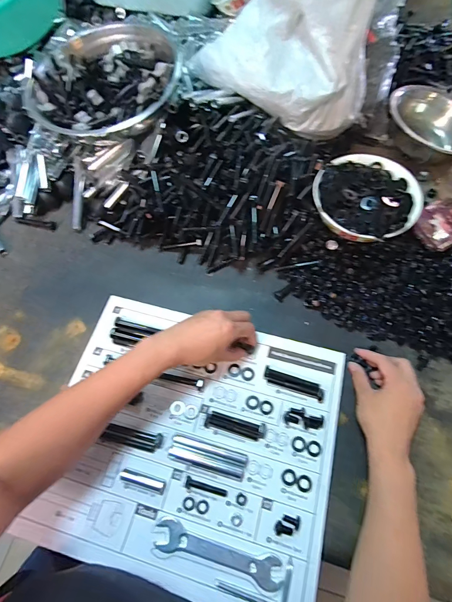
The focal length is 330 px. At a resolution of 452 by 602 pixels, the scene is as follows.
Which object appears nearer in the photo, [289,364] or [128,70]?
[289,364]

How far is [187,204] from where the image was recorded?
21.72 inches

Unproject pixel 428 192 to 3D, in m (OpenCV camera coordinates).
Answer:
(0.388, -0.207, 0.625)

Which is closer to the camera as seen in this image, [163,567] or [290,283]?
[163,567]

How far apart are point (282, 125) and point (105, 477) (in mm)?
601

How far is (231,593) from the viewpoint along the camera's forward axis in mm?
369

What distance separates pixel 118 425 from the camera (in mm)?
446

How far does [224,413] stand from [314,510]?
0.160 m

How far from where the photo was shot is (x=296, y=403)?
0.460 meters

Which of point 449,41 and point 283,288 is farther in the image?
point 449,41

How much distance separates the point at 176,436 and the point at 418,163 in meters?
0.686

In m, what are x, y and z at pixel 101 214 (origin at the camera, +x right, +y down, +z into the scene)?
(-0.223, -0.156, 0.588)

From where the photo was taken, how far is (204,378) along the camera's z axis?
1.571 ft

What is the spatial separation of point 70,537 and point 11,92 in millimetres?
774

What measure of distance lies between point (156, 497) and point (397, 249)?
48.1 cm

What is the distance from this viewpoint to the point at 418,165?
2.180ft

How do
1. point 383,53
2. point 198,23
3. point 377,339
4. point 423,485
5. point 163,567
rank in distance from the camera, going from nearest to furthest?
point 163,567 → point 423,485 → point 377,339 → point 383,53 → point 198,23

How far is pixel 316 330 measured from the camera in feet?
1.677

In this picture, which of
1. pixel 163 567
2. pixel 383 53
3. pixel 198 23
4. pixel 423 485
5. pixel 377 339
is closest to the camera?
pixel 163 567

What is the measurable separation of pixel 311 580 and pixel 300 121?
0.646m

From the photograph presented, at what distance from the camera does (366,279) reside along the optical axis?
1.618 feet

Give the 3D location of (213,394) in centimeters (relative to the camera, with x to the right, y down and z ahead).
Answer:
(-1.7, 13.5, 47.1)

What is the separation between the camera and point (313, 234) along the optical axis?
0.509 metres
